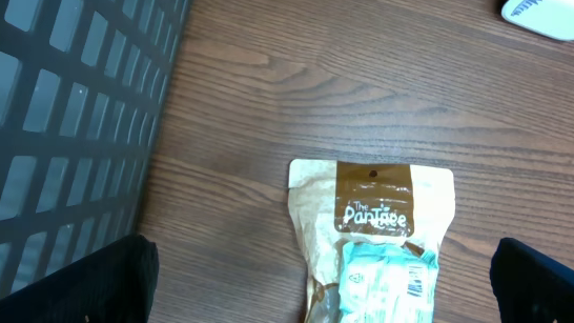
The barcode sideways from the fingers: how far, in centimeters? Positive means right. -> 7.9
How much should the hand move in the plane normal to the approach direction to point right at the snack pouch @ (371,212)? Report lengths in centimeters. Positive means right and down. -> [4.7, 11.8]
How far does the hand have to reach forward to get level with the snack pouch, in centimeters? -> 16.5
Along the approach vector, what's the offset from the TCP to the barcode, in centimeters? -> 12.6
